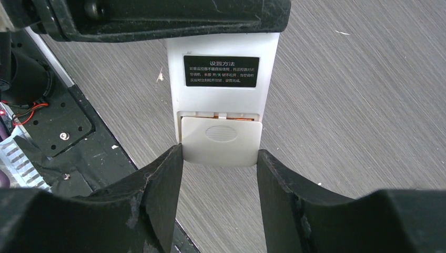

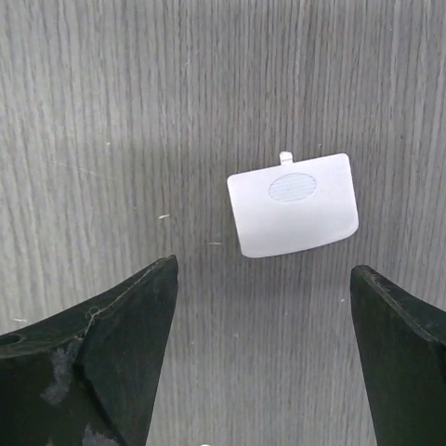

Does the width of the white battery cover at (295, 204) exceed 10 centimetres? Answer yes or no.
no
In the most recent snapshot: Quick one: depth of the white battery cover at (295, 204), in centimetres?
approx. 16 centimetres
